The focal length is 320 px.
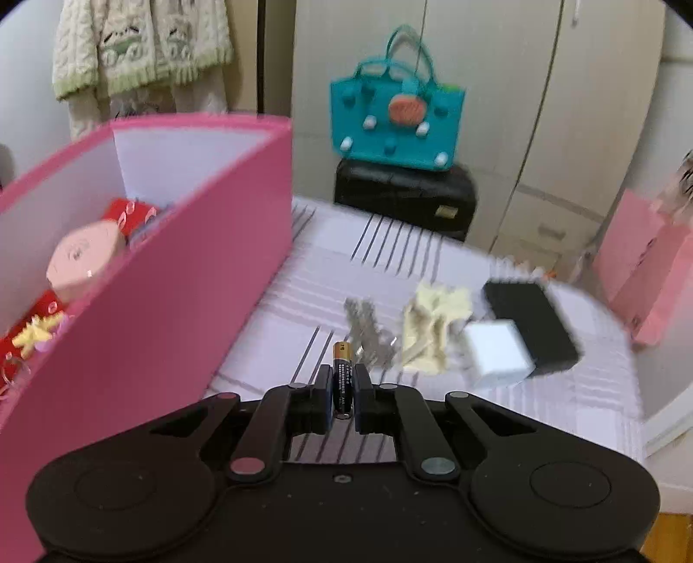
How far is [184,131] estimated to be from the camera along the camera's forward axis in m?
0.22

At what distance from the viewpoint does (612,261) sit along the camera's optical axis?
611 mm

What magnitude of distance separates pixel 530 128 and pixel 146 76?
1073 millimetres

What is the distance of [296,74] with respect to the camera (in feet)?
2.55

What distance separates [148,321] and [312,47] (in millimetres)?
926

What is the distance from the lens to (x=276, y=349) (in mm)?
209

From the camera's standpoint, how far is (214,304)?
0.542 ft

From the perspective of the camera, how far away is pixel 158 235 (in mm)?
108

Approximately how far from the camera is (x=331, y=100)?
25.70 inches

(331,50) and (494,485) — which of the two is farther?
(331,50)

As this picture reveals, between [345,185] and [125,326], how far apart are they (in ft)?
2.36

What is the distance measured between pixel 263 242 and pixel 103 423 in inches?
5.87

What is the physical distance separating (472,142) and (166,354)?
3.033 ft

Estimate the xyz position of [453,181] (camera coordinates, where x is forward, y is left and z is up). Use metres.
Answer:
(0.730, -0.273, 0.286)

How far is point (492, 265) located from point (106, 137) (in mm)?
401

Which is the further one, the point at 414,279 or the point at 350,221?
the point at 350,221

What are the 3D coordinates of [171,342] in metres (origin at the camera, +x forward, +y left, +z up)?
(0.134, 0.078, -0.021)

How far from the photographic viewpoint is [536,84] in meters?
0.61

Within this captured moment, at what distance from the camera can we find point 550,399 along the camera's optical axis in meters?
0.20

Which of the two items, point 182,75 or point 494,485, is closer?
point 494,485

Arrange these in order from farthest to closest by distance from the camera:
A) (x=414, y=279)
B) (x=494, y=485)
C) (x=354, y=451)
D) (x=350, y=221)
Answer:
(x=350, y=221), (x=414, y=279), (x=354, y=451), (x=494, y=485)

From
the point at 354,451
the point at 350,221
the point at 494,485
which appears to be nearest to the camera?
the point at 494,485

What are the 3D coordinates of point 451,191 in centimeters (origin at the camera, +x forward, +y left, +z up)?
(71.0, -26.0, 25.2)
